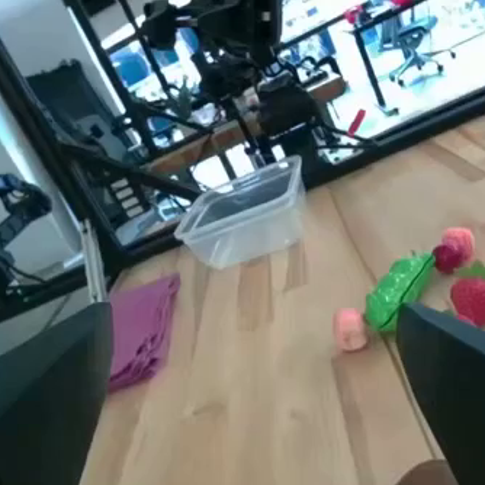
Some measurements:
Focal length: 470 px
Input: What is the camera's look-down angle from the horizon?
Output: About 21 degrees.
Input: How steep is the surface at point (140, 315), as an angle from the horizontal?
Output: About 2 degrees.
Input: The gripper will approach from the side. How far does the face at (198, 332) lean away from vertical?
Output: About 90 degrees.
